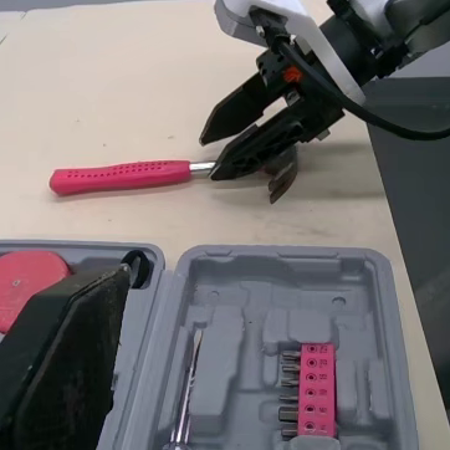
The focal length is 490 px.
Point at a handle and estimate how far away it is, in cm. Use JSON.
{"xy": [129, 175], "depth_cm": 35.0}
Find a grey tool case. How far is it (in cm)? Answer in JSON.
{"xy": [260, 300], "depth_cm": 26.5}
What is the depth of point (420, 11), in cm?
28.4
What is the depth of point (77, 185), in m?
0.35
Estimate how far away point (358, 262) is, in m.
0.27
